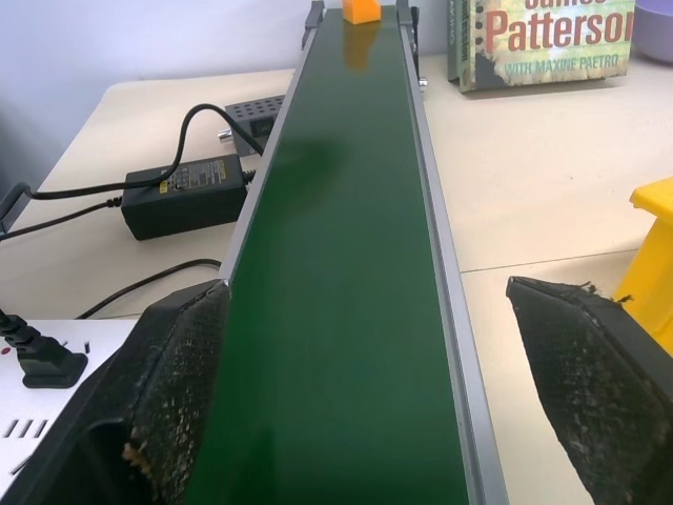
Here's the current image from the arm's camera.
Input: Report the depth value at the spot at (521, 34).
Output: 42.2 centimetres
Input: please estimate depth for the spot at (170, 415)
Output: 6.6 centimetres
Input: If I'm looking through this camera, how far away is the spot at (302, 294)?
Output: 16.7 centimetres
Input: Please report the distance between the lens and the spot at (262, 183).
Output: 23.4 centimetres
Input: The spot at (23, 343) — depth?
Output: 18.9 centimetres
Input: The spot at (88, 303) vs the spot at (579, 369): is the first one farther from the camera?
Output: yes
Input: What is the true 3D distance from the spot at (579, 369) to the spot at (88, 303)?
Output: 30.7 centimetres
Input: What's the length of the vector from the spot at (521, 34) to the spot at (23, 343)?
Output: 48.8 centimetres
